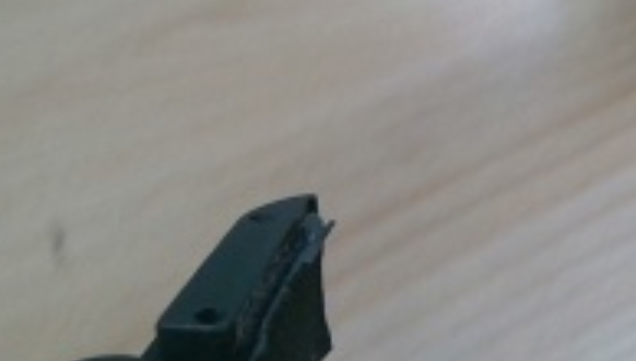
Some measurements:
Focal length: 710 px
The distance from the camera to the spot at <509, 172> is 7.5 in.
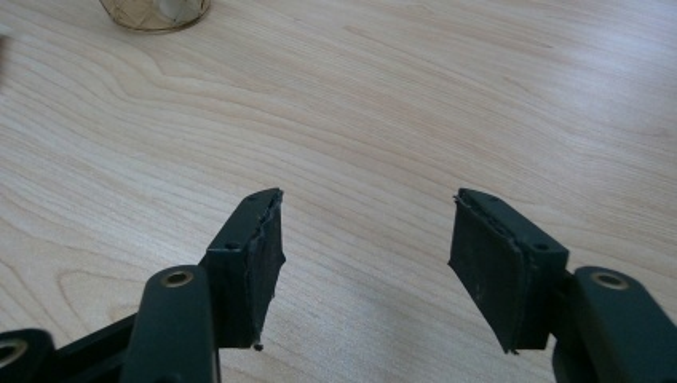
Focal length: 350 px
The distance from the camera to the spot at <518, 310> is 2.9 in.
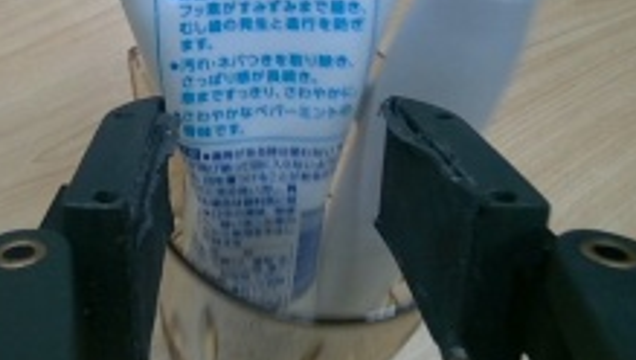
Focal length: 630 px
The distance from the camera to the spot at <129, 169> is 3.1 in.
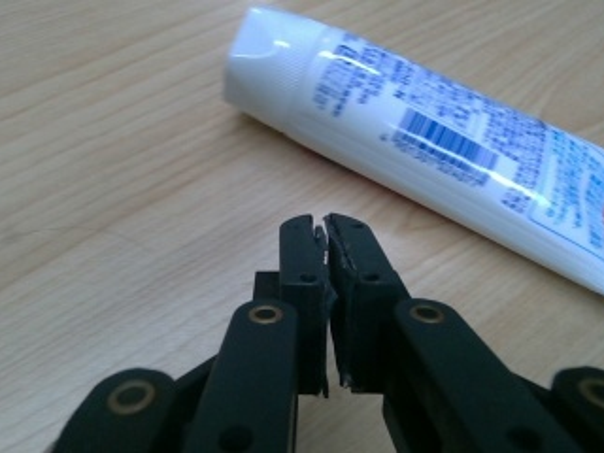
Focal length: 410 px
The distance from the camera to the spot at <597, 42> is 7.9 in.
